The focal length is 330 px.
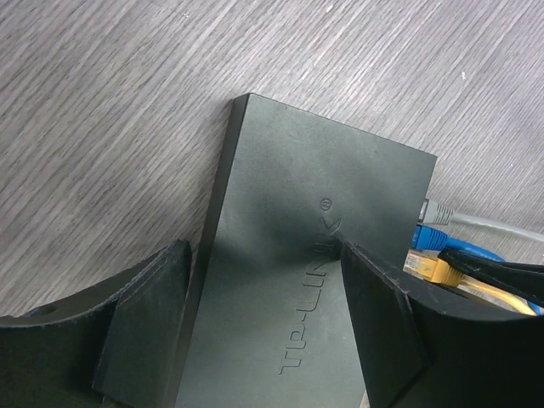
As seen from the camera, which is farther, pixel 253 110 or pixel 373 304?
pixel 253 110

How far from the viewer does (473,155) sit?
0.20 meters

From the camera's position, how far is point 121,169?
137 mm

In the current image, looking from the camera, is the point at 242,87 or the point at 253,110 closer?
the point at 253,110

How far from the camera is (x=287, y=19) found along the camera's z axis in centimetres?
14.8

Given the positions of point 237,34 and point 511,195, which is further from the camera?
point 511,195

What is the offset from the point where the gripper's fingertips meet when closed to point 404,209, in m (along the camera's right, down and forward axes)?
(0.066, -0.016, 0.009)

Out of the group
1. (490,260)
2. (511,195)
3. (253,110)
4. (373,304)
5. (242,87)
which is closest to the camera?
(373,304)

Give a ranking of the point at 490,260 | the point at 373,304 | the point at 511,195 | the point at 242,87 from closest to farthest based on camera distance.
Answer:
the point at 373,304
the point at 242,87
the point at 490,260
the point at 511,195

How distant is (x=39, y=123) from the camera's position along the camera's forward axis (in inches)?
4.90

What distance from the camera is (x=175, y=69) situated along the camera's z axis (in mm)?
137

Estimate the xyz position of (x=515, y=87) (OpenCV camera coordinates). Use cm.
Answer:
(15.0, -7.3, 20.4)

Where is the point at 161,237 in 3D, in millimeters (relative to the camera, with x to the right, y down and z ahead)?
(-49, 14, 149)

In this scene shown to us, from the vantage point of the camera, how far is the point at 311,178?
0.14m

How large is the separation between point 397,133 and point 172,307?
0.466 ft

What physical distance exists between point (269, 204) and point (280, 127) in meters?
0.03

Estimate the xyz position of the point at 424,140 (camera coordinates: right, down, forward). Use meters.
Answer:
(0.086, -0.037, 0.188)

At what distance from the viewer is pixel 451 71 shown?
0.18m

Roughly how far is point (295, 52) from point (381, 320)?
0.12 meters

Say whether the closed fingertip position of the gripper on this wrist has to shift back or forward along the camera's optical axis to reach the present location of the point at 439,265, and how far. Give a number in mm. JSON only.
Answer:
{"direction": "forward", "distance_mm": 30}

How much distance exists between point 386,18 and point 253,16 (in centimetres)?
6.9

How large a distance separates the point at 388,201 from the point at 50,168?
143 millimetres

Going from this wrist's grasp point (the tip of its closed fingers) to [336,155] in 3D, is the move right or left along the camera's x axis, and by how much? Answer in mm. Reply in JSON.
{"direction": "right", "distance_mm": 30}

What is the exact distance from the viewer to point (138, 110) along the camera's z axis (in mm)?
135

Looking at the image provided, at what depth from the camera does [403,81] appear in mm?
175

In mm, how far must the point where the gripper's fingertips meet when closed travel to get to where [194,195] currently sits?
39

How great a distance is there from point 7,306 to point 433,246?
0.663ft
